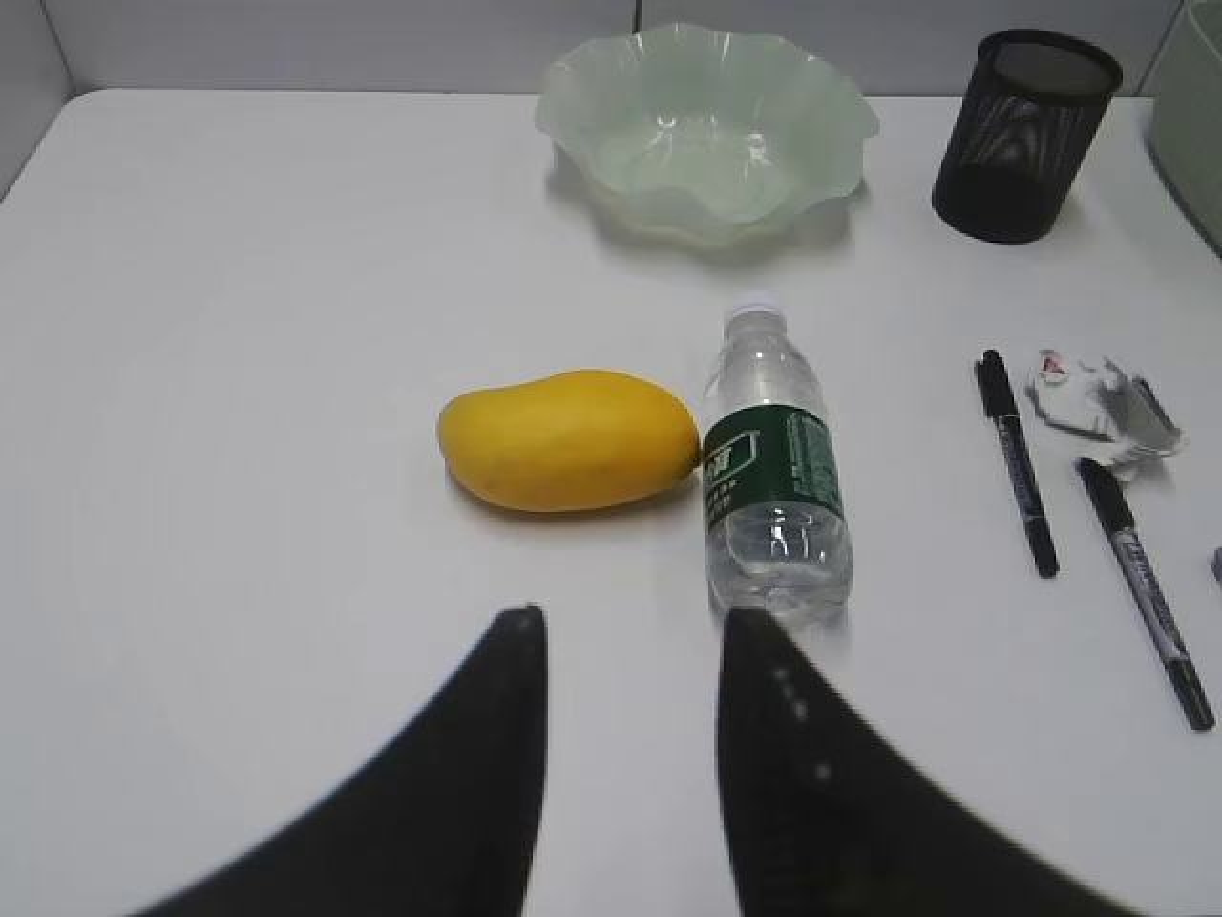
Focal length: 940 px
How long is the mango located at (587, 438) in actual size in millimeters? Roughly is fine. 111 millimeters.
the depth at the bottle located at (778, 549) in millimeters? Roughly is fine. 375 millimeters.
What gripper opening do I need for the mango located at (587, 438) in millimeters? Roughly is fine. 63 millimeters.
